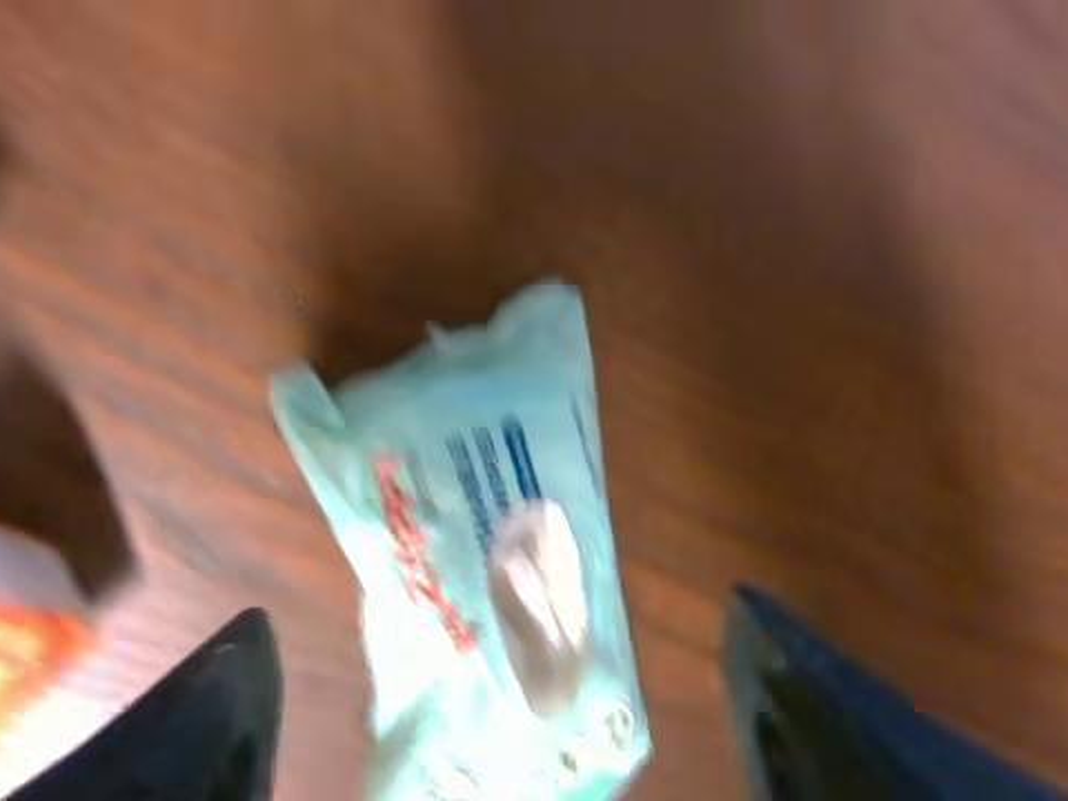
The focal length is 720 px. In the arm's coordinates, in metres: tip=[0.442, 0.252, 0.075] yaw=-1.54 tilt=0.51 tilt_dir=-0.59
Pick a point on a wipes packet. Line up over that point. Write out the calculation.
Wipes packet: at (483, 559)
Going straight down, the gripper lands at: (393, 556)
Error right in the picture ≈ 0.018 m
Error up in the picture ≈ -0.001 m
Picture right, in the arm's axes = (cos(yaw), sin(yaw)) = (cos(-1.54), sin(-1.54)) = (0.031, -1.000)
Picture up, in the arm's axes = (-sin(yaw), cos(yaw)) = (1.000, 0.031)
Move = error right · picture right + error up · picture up = 0.018 · (0.031, -1.000) + (-0.001) · (1.000, 0.031) = (0.000, -0.018) m
Target = tip + move = (0.442, 0.252) + (0.000, -0.018) = (0.442, 0.234) m
Distance to move = √(0.000² + (-0.018)²) = 0.018 m
Lined up before the move (within 0.02 m)? 0.018 < 0.02, so yes
